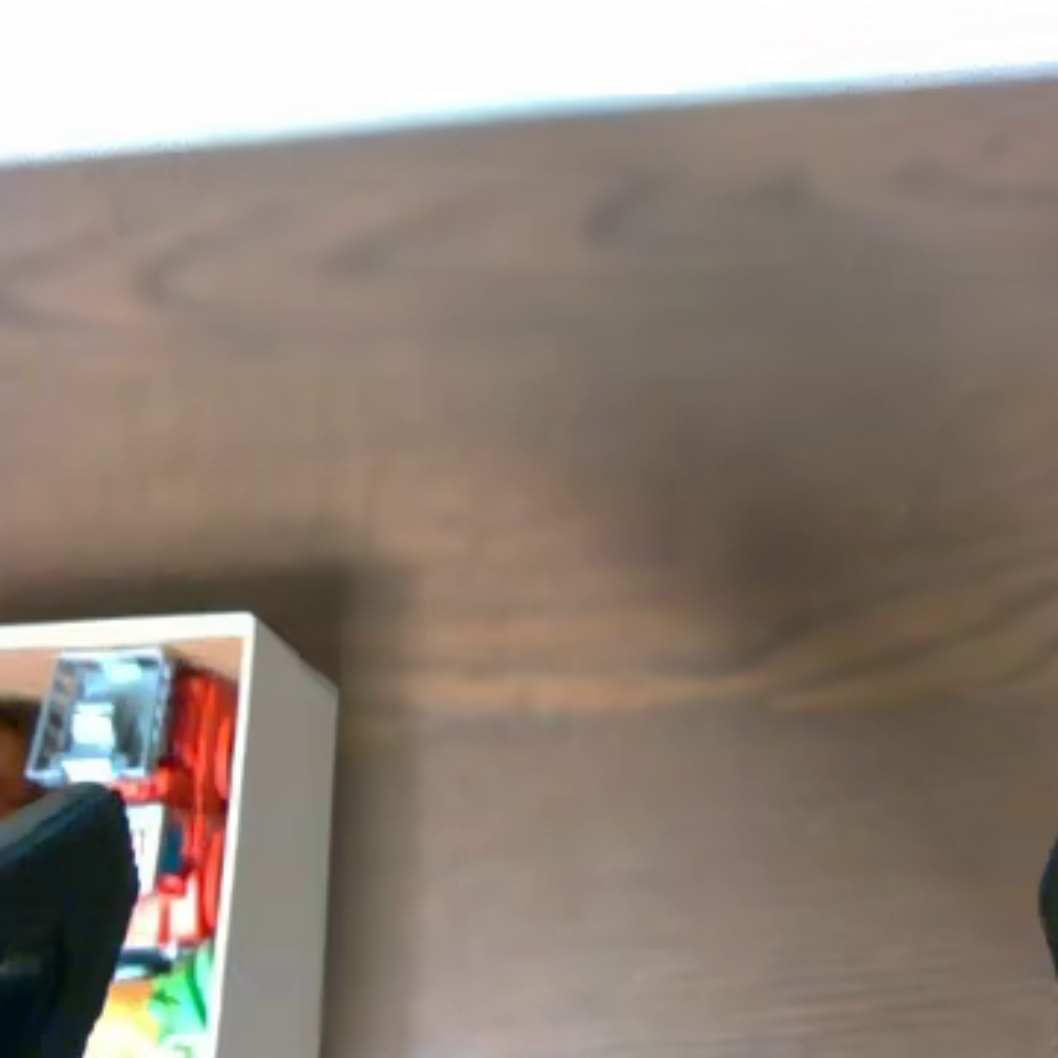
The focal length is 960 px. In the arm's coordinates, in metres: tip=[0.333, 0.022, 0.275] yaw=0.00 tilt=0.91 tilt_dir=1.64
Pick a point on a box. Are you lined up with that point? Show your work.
Box: pixel (283, 839)
Spot straight below the gripper: (641, 976)
Gap right in the picture ≈ -0.116 m
Gap up in the picture ≈ 0.039 m
Picture right, in the arm's axes = (cos(yaw), sin(yaw)) = (cos(0.00), sin(0.00)) = (1.000, 0.000)
Picture up, in the arm's axes = (-sin(yaw), cos(yaw)) = (0.000, 1.000)
Move = gap right * picture right + gap up * picture up = -0.116 * (1.000, 0.000) + 0.039 * (0.000, 1.000) = (-0.116, 0.039) m
New position = tip + move = (0.333, 0.022) + (-0.116, 0.039) = (0.217, 0.061) m
Length of the move = sqrt((-0.116)^2 + 0.039^2) = 0.122 m
Lined up (within 0.02 m)? 0.122 >= 0.02, so no
